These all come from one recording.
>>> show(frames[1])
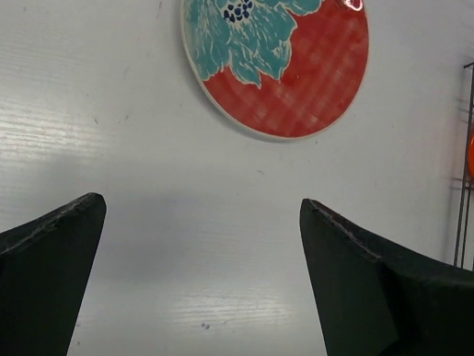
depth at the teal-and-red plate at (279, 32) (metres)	0.360
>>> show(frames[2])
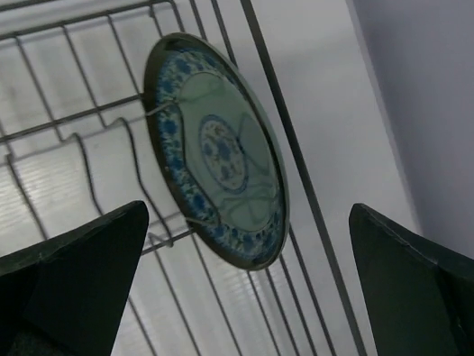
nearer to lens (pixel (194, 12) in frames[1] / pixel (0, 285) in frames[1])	pixel (0, 285) in frames[1]
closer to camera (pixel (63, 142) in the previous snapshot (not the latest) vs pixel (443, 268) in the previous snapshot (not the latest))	pixel (443, 268) in the previous snapshot (not the latest)
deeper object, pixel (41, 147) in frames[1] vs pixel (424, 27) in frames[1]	pixel (424, 27) in frames[1]
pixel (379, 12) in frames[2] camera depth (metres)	0.339
